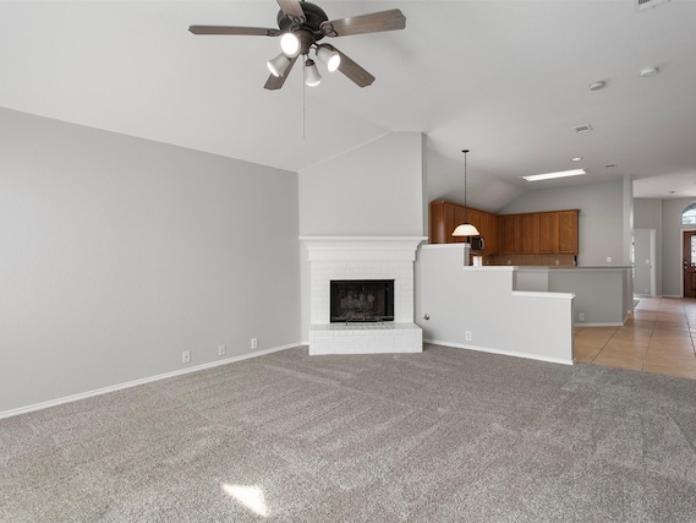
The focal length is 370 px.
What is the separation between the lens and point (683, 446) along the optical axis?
7.37ft

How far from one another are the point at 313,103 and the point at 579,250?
7.19 metres

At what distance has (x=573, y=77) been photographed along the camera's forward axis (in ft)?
11.5

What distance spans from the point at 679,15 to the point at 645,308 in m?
8.10

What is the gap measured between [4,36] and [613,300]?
8.23m

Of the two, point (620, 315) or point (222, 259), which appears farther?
point (620, 315)

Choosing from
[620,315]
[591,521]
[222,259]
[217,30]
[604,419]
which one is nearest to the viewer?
[591,521]

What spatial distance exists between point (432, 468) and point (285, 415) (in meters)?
1.26

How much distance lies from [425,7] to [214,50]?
1733mm

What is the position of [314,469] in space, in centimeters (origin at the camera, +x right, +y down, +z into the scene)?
(-19, 120, 214)

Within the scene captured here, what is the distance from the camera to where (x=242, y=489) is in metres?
1.98

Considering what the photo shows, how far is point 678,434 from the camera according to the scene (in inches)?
94.7

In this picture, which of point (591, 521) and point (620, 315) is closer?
point (591, 521)

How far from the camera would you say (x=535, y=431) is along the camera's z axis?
8.21 feet

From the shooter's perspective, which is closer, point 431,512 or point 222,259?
point 431,512

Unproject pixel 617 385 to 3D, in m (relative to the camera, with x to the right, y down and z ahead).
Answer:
(2.54, 1.17, 3.38)

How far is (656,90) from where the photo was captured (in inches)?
146

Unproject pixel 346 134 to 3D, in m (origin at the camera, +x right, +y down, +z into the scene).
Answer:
(-0.01, -1.65, 4.77)

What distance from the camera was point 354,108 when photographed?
14.1ft

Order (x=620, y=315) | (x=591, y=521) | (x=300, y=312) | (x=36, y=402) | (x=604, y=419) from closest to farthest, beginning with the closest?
(x=591, y=521) < (x=604, y=419) < (x=36, y=402) < (x=300, y=312) < (x=620, y=315)

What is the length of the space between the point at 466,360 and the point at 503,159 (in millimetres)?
3839

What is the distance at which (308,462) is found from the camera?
2220mm

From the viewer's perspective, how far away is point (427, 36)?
2920 mm
